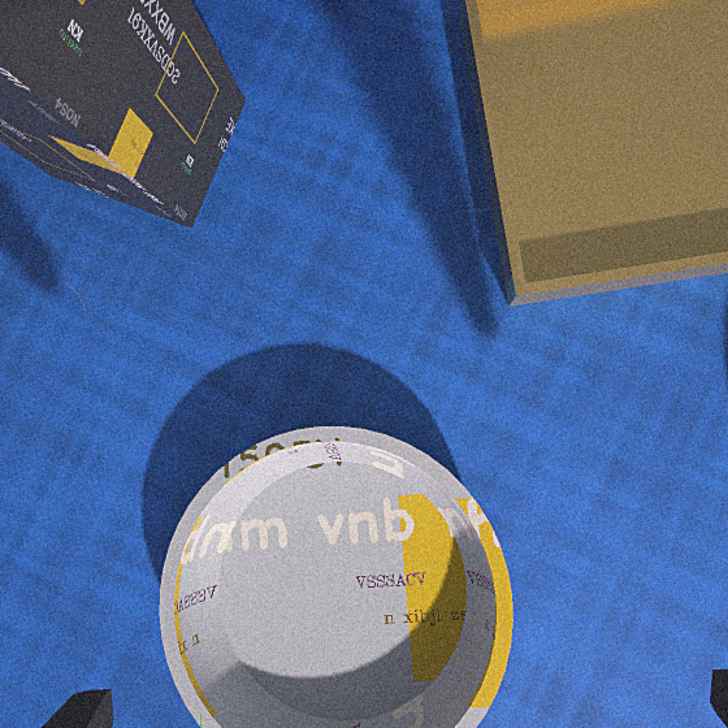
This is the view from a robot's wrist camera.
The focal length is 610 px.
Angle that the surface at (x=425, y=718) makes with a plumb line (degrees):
25
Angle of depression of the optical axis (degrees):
82
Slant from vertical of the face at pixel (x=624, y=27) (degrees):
90
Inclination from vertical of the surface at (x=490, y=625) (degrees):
12
